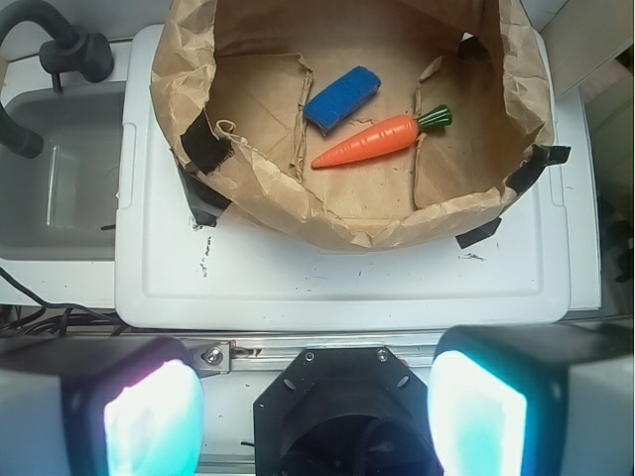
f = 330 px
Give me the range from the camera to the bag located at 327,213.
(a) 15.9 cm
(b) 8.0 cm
a

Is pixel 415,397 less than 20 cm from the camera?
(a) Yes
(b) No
b

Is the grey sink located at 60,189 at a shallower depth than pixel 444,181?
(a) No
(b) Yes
a

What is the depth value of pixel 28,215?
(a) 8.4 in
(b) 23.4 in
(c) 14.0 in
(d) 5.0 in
c

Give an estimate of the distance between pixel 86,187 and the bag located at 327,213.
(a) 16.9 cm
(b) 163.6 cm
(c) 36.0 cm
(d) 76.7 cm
c

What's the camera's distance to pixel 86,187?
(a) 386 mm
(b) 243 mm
a

